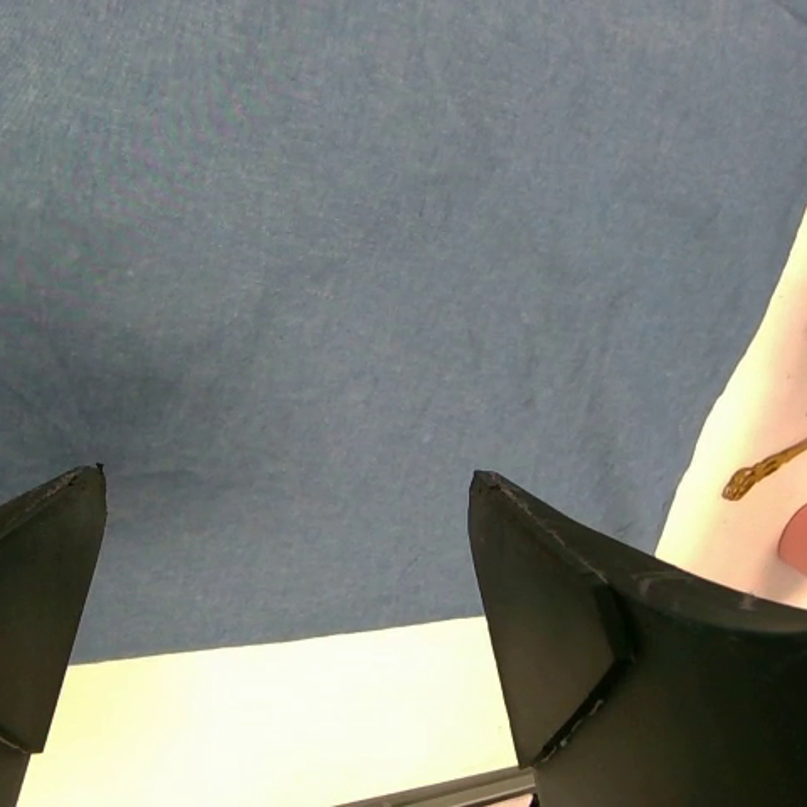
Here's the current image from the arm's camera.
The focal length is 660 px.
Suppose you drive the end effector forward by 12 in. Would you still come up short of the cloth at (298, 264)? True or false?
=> false
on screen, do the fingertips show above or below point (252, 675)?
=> above
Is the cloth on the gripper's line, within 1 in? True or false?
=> false
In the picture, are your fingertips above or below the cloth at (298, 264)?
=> below
